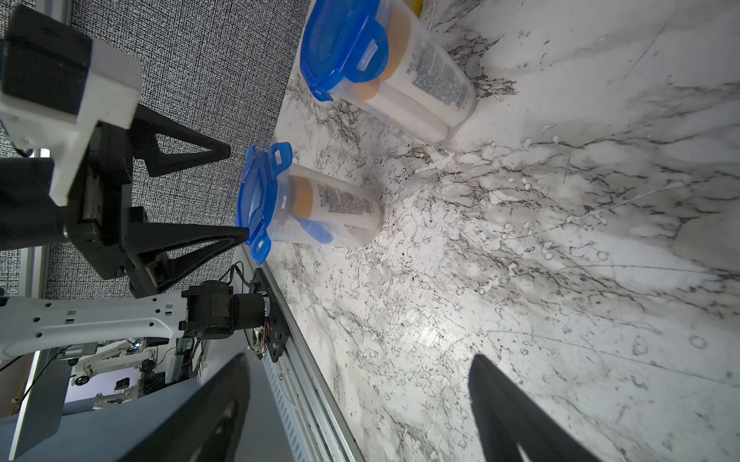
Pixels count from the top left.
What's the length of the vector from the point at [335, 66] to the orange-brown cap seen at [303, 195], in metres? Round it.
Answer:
0.11 metres
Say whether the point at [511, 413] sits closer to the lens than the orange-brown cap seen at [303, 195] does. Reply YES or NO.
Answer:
YES
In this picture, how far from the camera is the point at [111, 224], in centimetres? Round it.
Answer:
18 centimetres
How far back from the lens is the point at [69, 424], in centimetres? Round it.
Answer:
83 centimetres
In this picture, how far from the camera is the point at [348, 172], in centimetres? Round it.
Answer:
39 centimetres
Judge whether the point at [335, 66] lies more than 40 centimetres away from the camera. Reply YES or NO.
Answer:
NO
